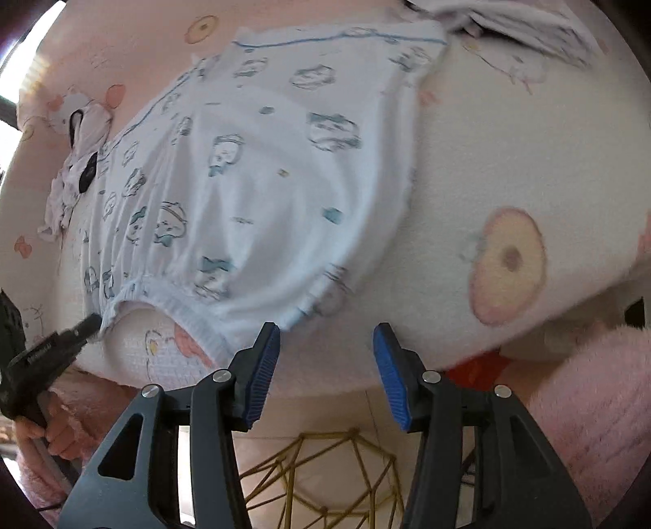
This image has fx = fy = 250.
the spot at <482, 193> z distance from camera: 105 millimeters
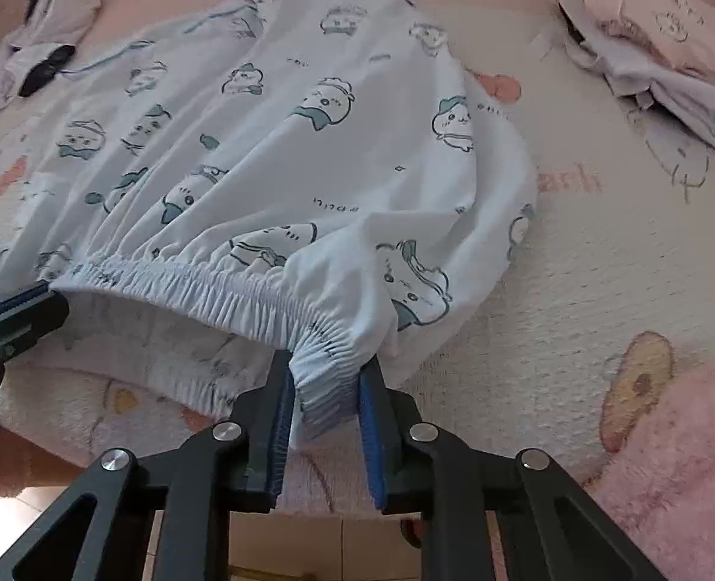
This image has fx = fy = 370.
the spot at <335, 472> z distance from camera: 156 millimeters
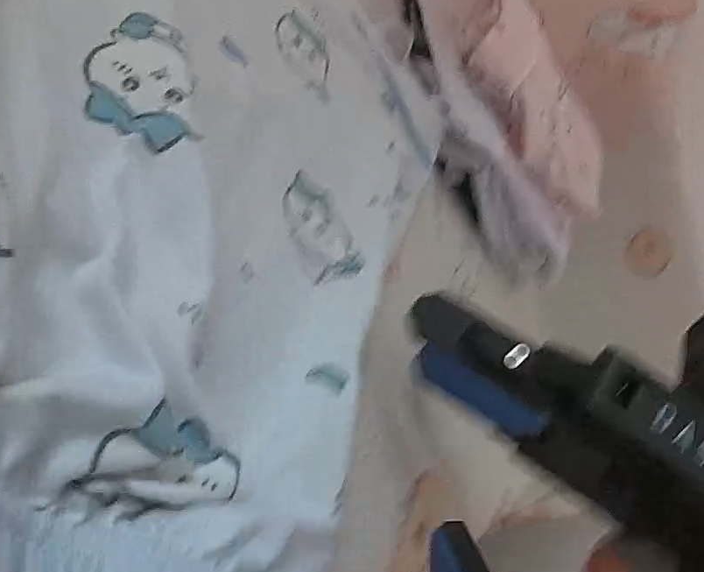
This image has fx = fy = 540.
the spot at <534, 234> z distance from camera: 396 millimeters
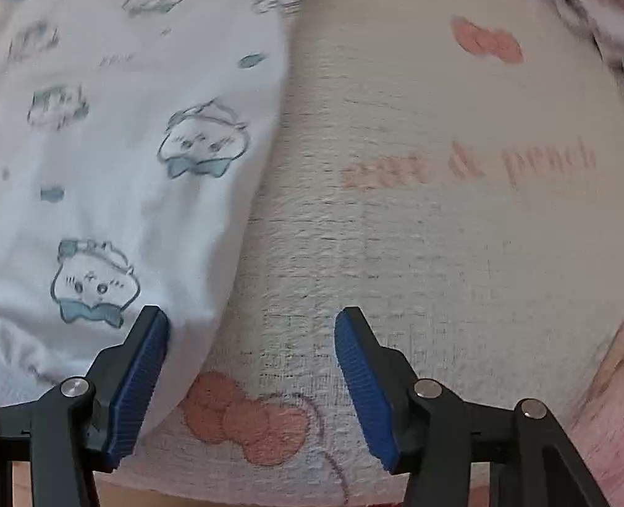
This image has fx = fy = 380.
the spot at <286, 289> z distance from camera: 156 millimeters
